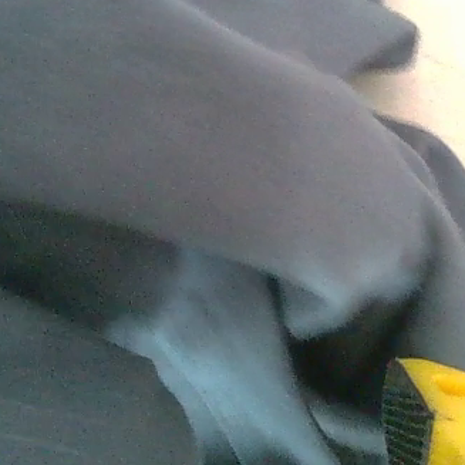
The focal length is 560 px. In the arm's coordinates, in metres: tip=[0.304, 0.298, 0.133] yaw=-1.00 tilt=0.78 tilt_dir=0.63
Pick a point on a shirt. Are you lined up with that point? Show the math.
Shirt: pixel (169, 164)
Where the gripper would land if lowered straight down: (272, 389)
Offset right in the picture ≈ -0.010 m
Offset up in the picture ≈ 0.028 m
Picture right, in the arm's axes = (cos(yaw), sin(yaw)) = (cos(-1.00), sin(-1.00)) = (0.540, -0.841)
Picture up, in the arm's axes = (-sin(yaw), cos(yaw)) = (0.841, 0.540)
Move = offset right × picture right + offset up × picture up = -0.010 × (0.540, -0.841) + 0.028 × (0.841, 0.540) = (0.018, 0.024) m
Goal = tip + move = (0.304, 0.298) + (0.018, 0.024) = (0.322, 0.322) m
Length of the move = √(0.018² + 0.024²) = 0.030 m
Lined up (within 0.02 m)? 0.030 ≥ 0.02, so no
